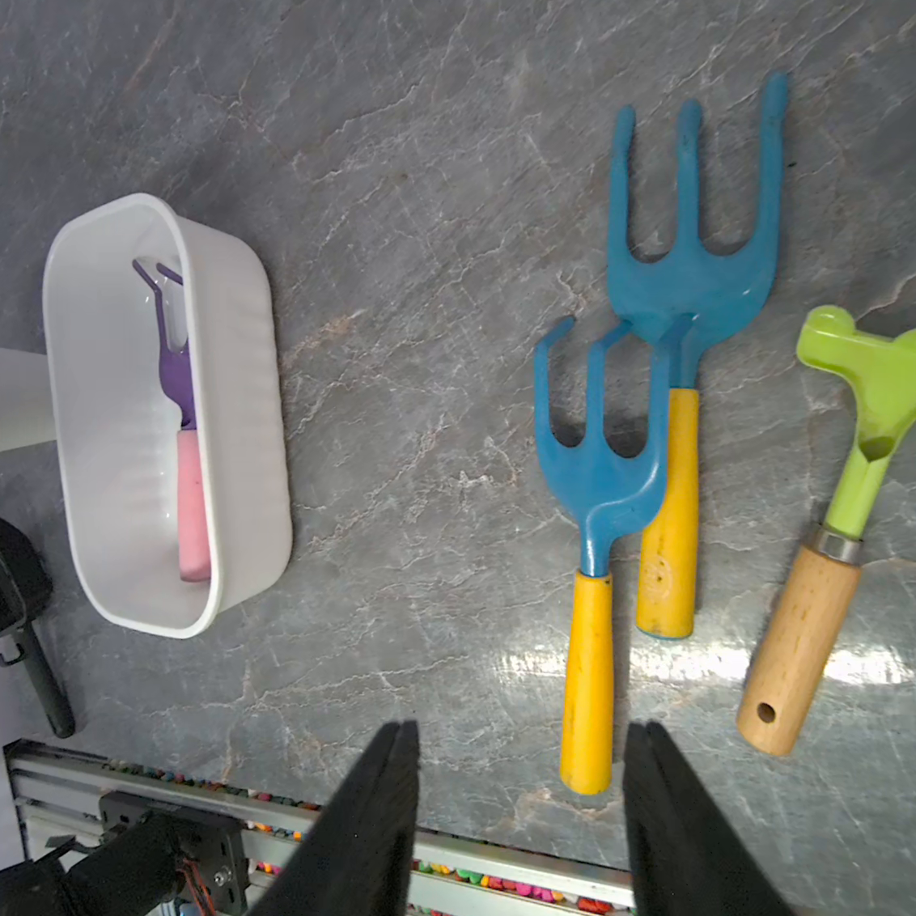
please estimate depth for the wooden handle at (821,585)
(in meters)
0.208 m
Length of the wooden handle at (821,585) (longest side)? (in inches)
3.0 in
